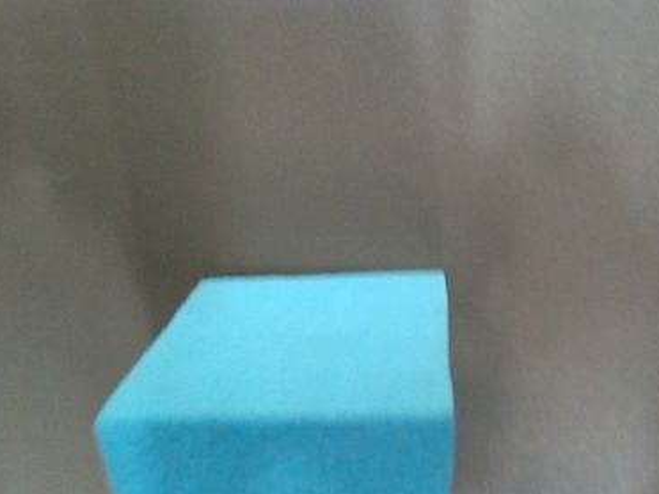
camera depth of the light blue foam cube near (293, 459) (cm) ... 10.8
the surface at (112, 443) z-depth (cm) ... 11.4
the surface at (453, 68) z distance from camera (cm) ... 14.2
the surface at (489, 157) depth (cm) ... 14.7
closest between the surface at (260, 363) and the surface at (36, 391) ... surface at (260, 363)
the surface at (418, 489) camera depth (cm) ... 10.6
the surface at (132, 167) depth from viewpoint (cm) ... 16.5
